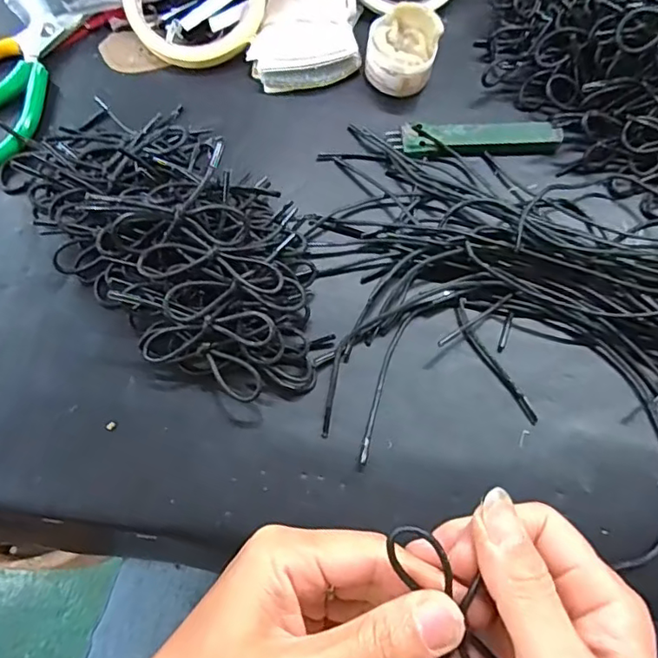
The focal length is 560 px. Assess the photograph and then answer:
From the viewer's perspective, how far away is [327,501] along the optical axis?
28.0cm

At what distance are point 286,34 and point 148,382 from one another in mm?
247

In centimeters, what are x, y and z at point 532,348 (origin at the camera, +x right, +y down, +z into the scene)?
(11.5, 1.1, 31.8)

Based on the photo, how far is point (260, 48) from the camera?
0.371 meters

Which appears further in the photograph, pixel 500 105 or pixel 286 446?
pixel 500 105

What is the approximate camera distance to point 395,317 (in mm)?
320

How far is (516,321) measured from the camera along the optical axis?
323 mm

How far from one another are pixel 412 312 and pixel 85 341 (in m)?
0.184

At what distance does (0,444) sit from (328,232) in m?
0.214

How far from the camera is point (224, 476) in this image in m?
0.280

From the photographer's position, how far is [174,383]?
0.972ft

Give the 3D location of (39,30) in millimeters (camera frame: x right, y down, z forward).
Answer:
(-192, -197, 366)

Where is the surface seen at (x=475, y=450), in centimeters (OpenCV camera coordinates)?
(7.7, 6.4, 29.5)

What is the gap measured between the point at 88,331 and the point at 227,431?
9.9 cm

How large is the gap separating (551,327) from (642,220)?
0.101 meters

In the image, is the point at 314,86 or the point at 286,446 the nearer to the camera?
the point at 286,446

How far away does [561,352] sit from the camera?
0.319 metres

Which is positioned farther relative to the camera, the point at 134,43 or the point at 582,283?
the point at 134,43

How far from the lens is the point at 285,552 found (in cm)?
18.9

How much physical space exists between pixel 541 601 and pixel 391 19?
0.344 meters

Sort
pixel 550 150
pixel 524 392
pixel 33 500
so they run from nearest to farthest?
pixel 33 500 < pixel 524 392 < pixel 550 150

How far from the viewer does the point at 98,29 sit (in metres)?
0.382

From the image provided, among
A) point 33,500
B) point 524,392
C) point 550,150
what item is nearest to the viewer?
point 33,500
